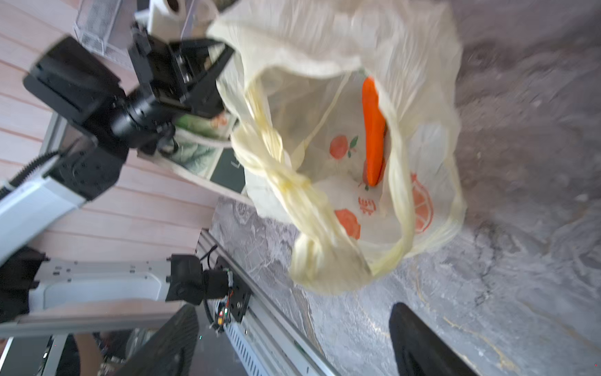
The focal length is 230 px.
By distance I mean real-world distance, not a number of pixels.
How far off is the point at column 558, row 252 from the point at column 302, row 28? 25.7 centimetres
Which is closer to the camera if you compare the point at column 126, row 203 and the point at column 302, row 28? The point at column 302, row 28
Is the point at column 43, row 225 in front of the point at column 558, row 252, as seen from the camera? No
